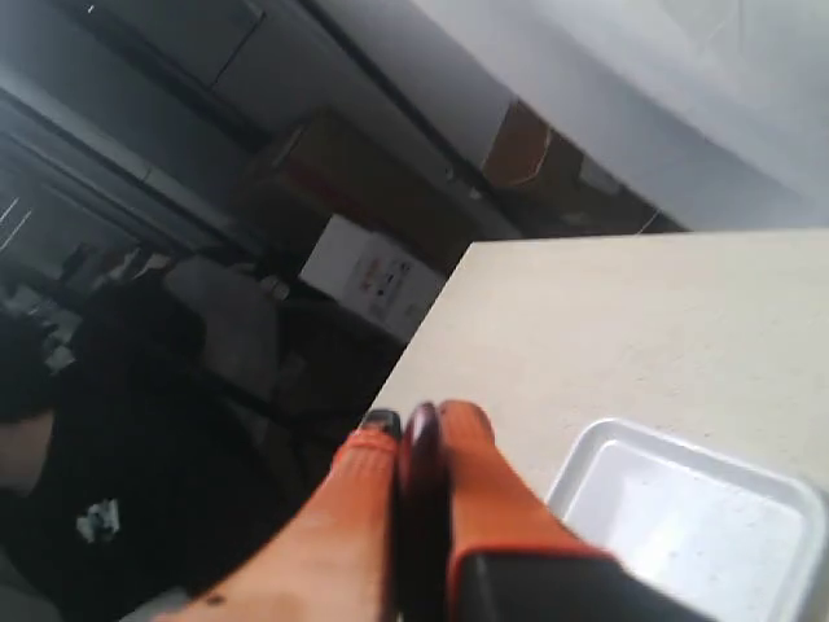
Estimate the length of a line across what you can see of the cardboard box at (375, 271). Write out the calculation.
Real size ~ 20.9 cm
Opposite edges: (352, 310), (393, 242)
Size in the image = sqrt((393 - 352)**2 + (310 - 242)**2) = 79 px
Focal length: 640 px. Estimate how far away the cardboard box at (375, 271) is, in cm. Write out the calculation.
Depth = focal length * real size / size in the image = 640 * 20.9 / 79 = 169.3 cm
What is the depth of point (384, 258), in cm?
161.4
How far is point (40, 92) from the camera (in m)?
2.34
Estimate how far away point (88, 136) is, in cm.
243.2
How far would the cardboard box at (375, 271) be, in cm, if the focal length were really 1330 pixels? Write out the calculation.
Depth = focal length * real size / size in the image = 1330 * 20.9 / 79 = 351.9 cm
